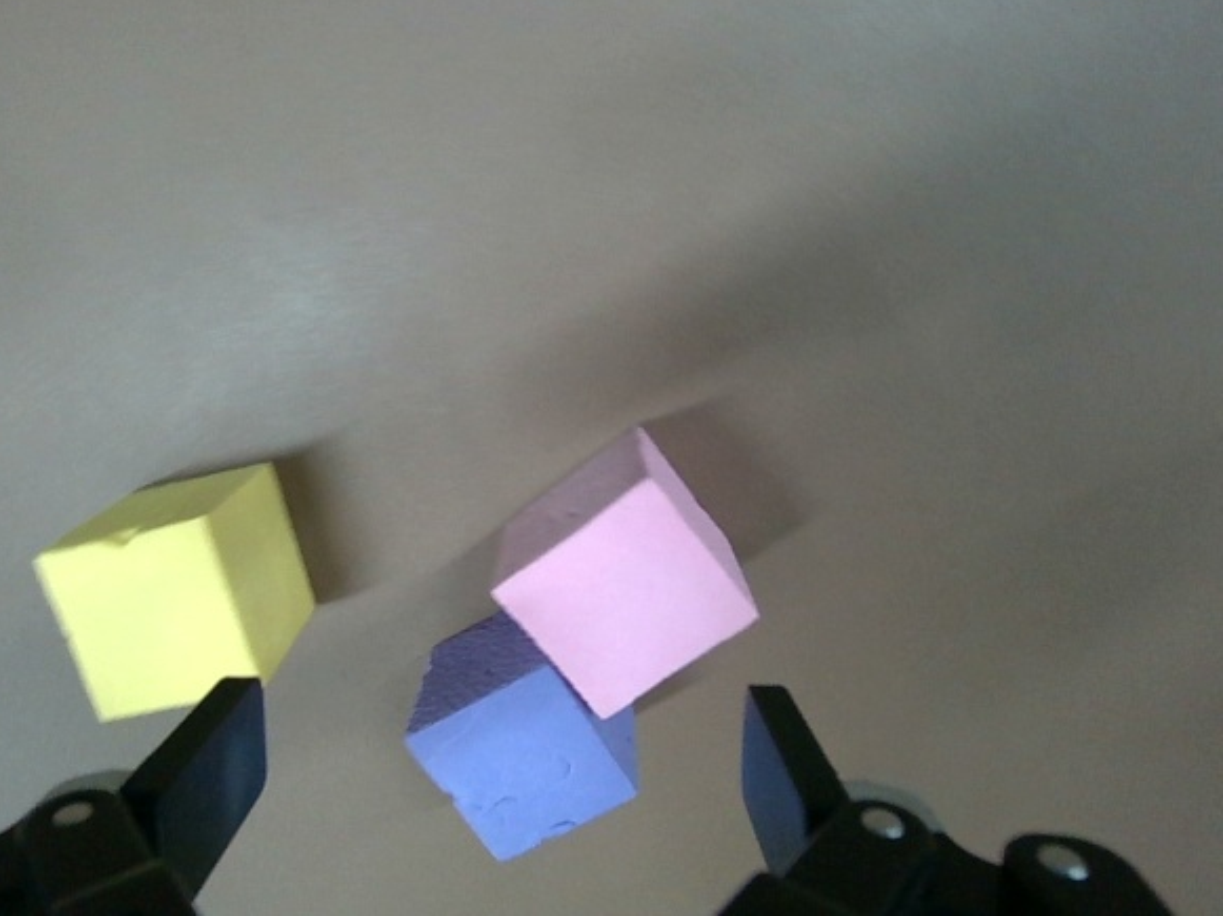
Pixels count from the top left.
If you reflected this image in a mirror held along its bottom edge, would the reflection show the purple block at [525, 738] to the right or left of the yellow block at [177, 588]? -> right
Panning which way, left or right, would be sensible if you want the yellow block at [177, 588] centred in the shot? -> left
